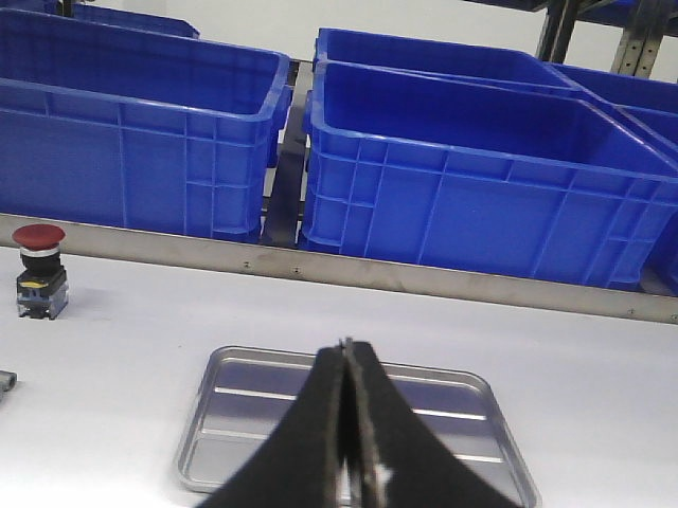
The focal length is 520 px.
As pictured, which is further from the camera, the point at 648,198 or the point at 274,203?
the point at 274,203

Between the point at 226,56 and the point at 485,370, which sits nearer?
the point at 485,370

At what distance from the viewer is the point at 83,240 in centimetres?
57.7

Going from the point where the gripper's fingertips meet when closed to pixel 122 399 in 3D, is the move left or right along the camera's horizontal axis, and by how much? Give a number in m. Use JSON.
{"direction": "left", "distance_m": 0.159}

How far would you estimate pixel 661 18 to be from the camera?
4.655 feet

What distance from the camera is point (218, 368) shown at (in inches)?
16.77

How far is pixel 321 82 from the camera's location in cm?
67.4

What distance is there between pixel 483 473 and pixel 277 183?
0.48 meters

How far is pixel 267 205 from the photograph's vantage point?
0.68 meters

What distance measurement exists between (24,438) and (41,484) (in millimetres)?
43

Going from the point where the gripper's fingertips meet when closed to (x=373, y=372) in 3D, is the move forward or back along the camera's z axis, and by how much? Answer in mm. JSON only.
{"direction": "back", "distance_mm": 18}

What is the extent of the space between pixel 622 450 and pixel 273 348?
294 mm

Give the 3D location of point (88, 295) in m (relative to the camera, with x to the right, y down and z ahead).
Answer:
(-0.237, 0.052, 0.503)

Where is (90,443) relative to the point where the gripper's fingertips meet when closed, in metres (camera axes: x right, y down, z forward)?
(-0.162, 0.100, 0.226)

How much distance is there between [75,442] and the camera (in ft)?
1.12

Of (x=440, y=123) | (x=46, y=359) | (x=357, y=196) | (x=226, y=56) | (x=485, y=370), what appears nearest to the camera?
(x=46, y=359)

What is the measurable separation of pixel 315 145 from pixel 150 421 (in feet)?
1.02

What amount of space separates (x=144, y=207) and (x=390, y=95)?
0.43 meters

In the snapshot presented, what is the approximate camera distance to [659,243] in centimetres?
69.2

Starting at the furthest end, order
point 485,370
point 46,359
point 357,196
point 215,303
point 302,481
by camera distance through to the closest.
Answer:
point 357,196, point 215,303, point 485,370, point 46,359, point 302,481

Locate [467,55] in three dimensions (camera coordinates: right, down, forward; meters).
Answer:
(0.277, -0.392, 1.103)

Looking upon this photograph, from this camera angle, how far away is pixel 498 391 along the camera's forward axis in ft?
1.51

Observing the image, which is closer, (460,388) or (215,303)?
(460,388)

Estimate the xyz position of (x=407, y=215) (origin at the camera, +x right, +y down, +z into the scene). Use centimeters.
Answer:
(7.9, -2.9, 57.6)

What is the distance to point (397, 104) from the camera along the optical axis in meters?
0.82

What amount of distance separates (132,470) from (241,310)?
20.8cm

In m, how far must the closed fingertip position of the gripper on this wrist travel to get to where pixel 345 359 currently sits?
0.01
